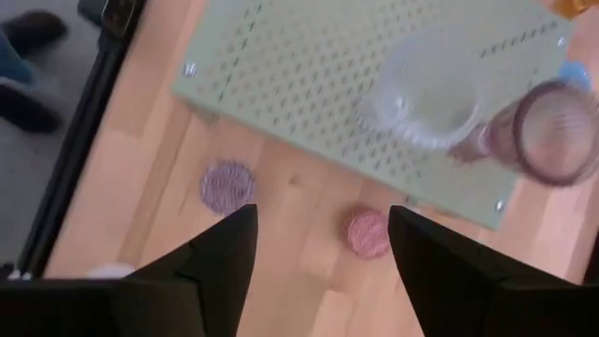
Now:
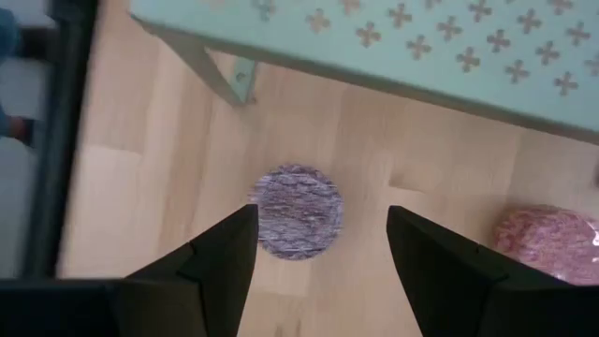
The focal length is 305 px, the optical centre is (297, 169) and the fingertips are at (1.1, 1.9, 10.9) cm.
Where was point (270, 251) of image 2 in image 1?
[211, 207]
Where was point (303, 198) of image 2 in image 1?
[234, 181]
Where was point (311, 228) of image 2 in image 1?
[235, 197]
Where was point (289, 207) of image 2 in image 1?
[225, 185]
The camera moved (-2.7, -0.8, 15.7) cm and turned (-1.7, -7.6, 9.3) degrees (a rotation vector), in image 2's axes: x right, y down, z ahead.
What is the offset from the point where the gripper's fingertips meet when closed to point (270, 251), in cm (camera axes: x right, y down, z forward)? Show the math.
Same point in image 1: (211, 207)
Lens distortion: small
Without the rotation = (211, 207) rotated by (1.7, 7.6, -9.3) degrees = (260, 207)
Shift in y = 207 − 251 = -44 px
Pixels from centre = 207 − 169 = 38 px
Depth = (focal length × move down − pixels from centre × move ahead) ÷ shift = (305 × (-0.8) − 38 × 15.7) ÷ (-44) = (-244 − 596.6) ÷ (-44) = -840.6 ÷ (-44) = 19.1 cm
Right of the camera = (x − centre x) × depth ÷ focal length = (270 − 297) × 19.1 ÷ 305 = -1.7 cm
Down from the camera = (y − centre y) × depth ÷ focal length = (251 − 169) × 19.1 ÷ 305 = 5.1 cm
From the fingertips = (right, down, depth) − fingertips = (-1.7, 5.1, 19.1) − (1.1, 1.9, 10.9) = (-2.8, 3.2, 8.2) cm
Is that point where the fingertips would close? no
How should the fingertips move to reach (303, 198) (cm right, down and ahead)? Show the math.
Same point in image 1: (234, 181)
Lens distortion: small
Without the rotation = (234, 181) rotated by (1.7, 7.6, -9.3) degrees = (277, 178)
Shift in x = 277 − 303 = -26 px
Pixels from centre = 277 − 297 = -20 px
Depth = (focal length × move right − pixels from centre × move ahead) ÷ shift = (305 × (-2.7) − (-20) × 15.7) ÷ (-26) = (-823.5 − (-314)) ÷ (-26) = -509.5 ÷ (-26) = 19.6 cm
Right of the camera = (x − centre x) × depth ÷ focal length = (303 − 297) × 19.6 ÷ 305 = 0.4 cm
Down from the camera = (y − centre y) × depth ÷ focal length = (198 − 169) × 19.6 ÷ 305 = 1.9 cm
From the fingertips = (right, down, depth) − fingertips = (0.4, 1.9, 19.6) − (1.1, 1.9, 10.9) = (-0.7, 0.0, 8.7) cm
Is that point where the fingertips would close? no
